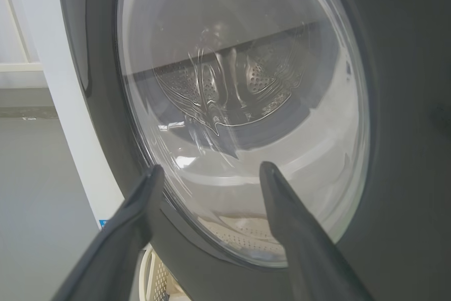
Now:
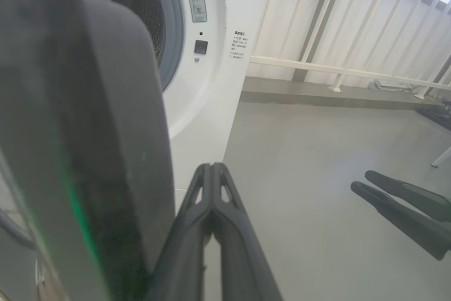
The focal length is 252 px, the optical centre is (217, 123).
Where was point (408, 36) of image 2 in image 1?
out of view
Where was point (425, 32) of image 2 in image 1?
out of view
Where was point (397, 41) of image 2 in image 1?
out of view
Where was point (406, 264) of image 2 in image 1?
out of view
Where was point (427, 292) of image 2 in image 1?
out of view
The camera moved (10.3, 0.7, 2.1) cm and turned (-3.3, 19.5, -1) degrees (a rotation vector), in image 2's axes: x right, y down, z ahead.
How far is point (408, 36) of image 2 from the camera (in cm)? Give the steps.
In image 1: out of view, so can't triangulate
Estimated depth ≈ 154.0 cm
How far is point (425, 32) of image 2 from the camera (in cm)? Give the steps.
In image 1: out of view, so can't triangulate
Estimated depth ≈ 156.2 cm
